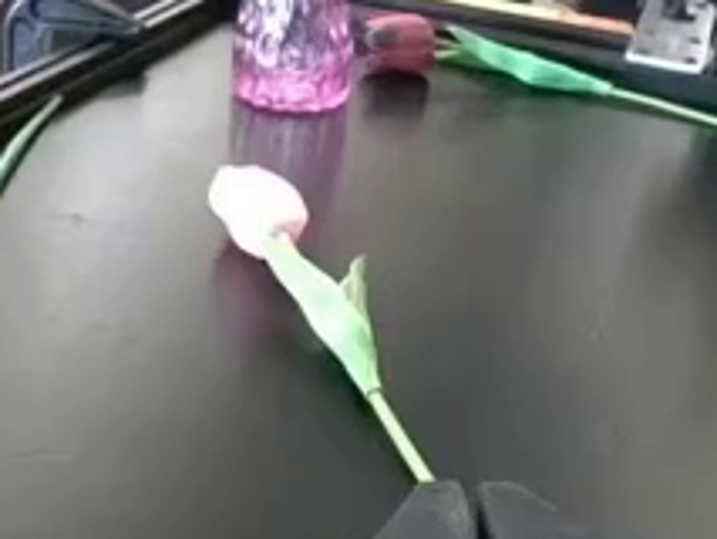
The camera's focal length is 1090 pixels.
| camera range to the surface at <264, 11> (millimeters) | 594 |
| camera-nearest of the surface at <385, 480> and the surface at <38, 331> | surface at <385, 480> |
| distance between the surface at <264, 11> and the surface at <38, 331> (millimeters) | 263 |
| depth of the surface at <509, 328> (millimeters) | 427 |
